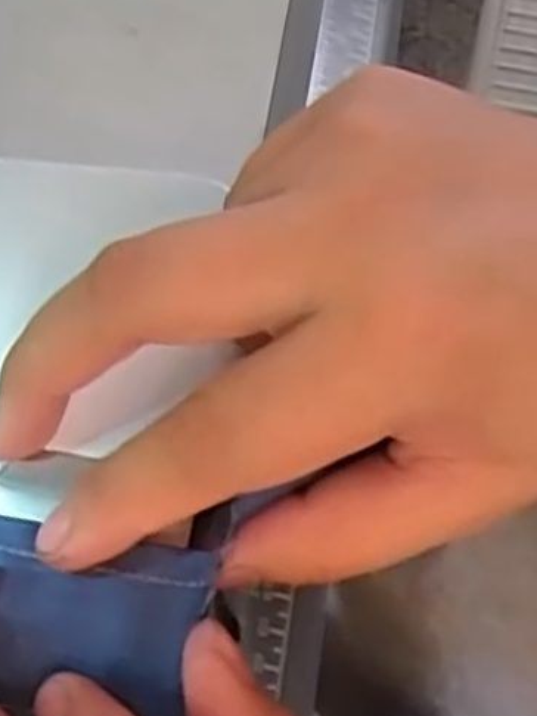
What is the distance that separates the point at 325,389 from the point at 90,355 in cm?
4.3

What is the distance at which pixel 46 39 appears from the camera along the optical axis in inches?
14.64

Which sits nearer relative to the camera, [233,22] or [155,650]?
[155,650]

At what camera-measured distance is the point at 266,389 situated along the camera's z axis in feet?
0.54

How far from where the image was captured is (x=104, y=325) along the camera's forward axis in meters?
0.17

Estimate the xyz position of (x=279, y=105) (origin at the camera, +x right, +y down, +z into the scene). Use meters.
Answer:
(0.004, -0.093, 0.366)

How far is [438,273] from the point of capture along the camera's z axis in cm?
15.8

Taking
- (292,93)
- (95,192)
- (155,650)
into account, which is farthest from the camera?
(292,93)

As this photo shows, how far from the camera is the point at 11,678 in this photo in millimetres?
182

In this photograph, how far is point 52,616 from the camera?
18.6 cm

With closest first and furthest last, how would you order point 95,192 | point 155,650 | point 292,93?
point 155,650
point 95,192
point 292,93

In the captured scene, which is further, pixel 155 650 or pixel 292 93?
pixel 292 93

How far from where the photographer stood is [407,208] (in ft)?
0.54

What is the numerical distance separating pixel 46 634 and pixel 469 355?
0.297ft

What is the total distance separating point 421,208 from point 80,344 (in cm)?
6.3

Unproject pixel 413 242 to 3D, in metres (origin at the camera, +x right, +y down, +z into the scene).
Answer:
(0.023, -0.018, 0.160)

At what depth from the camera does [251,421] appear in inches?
6.55

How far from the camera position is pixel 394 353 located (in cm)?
15.6

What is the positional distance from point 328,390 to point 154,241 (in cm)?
4.0

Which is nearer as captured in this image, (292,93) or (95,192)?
(95,192)

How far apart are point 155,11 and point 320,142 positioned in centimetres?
23.5

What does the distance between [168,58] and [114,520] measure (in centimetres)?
23.7

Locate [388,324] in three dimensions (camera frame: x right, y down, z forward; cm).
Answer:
(1.8, -0.5, 15.5)
